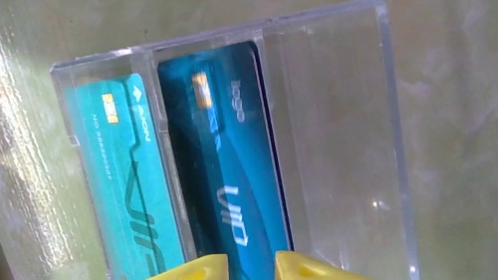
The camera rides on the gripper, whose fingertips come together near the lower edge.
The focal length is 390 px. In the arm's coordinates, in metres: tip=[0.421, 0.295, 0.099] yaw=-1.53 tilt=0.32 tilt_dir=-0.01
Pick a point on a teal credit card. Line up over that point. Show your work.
Teal credit card: at (110, 113)
Spot straight below the gripper: (249, 222)
Gap right in the image ≈ -0.050 m
Gap up in the image ≈ 0.034 m
Image right, in the arm's axes = (cos(yaw), sin(yaw)) = (cos(-1.53), sin(-1.53)) = (0.041, -0.999)
Image up, in the arm's axes = (-sin(yaw), cos(yaw)) = (0.999, 0.041)
Move = gap right * image right + gap up * image up = -0.050 * (0.041, -0.999) + 0.034 * (0.999, 0.041) = (0.032, 0.051) m
Goal = tip + move = (0.421, 0.295) + (0.032, 0.051) = (0.453, 0.346) m
Distance to move = sqrt(0.032^2 + 0.051^2) = 0.060 m
Lined up before the move (within 0.02 m)? 0.060 >= 0.02, so no
